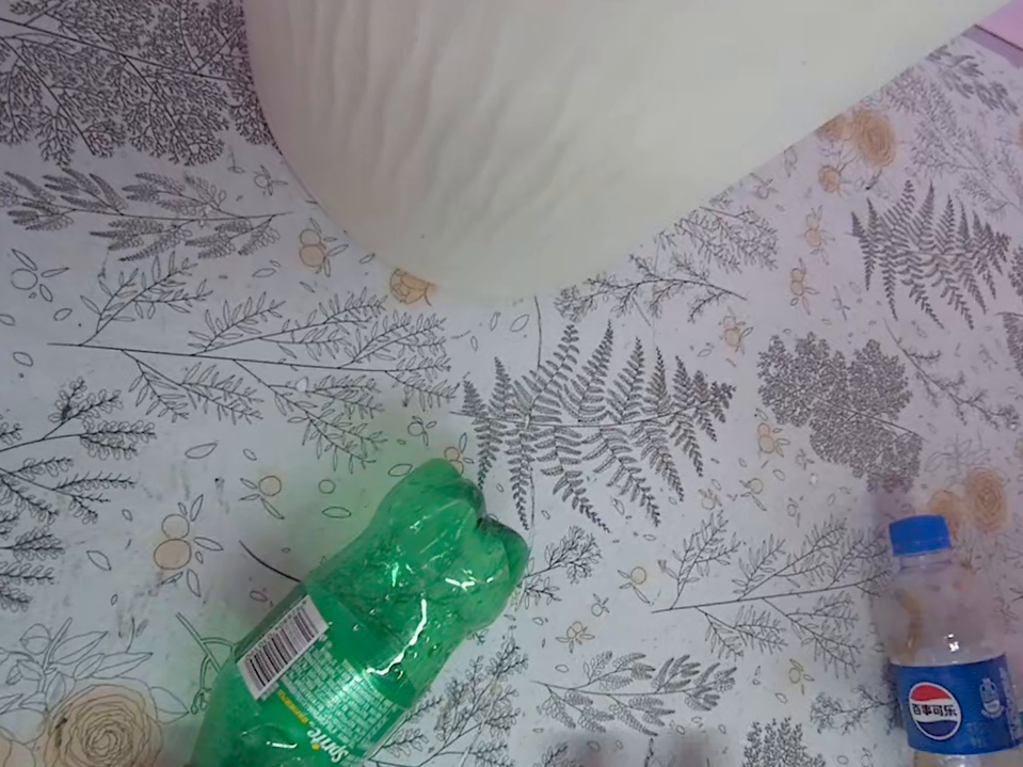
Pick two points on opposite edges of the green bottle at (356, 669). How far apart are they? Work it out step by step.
Physical size ≈ 5.7 cm
Edges: (286, 600), (404, 717)
Apparent size = √((404 − 286)² + (717 − 600)²) = 166 px
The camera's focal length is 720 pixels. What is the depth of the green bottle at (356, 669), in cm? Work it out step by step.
Distance = focal length × physical size ÷ apparent size = 720 × 5.7 ÷ 166 = 24.7 cm
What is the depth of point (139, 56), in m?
0.308
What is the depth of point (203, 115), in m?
0.314
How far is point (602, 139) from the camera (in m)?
0.204
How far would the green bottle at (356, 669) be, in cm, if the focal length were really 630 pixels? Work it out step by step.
Distance = focal length × physical size ÷ apparent size = 630 × 5.7 ÷ 166 = 21.6 cm
